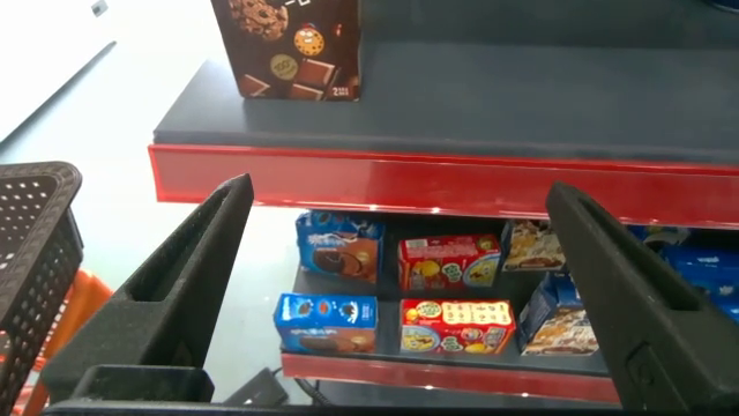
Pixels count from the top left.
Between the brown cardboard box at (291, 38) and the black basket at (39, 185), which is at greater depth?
the black basket
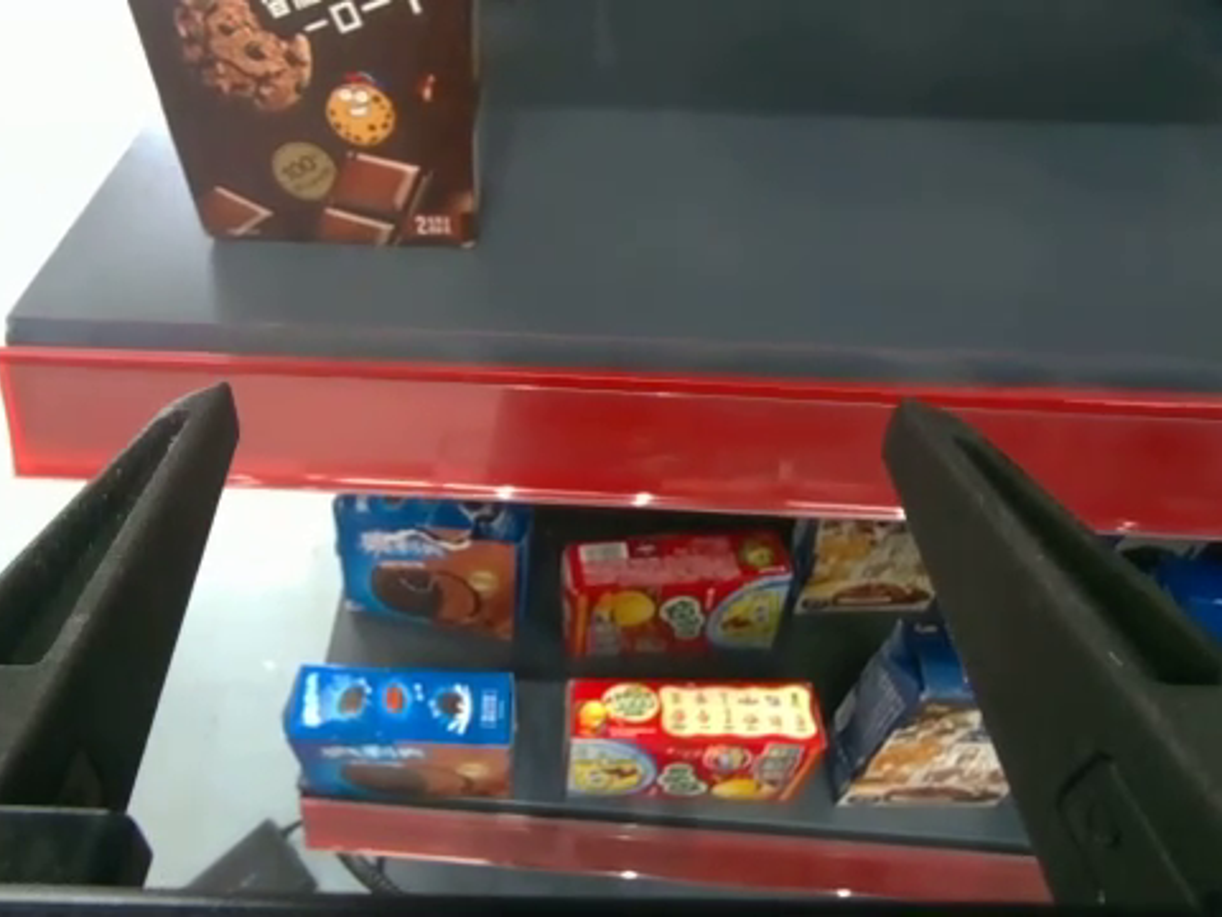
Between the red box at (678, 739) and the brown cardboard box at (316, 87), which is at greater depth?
the red box
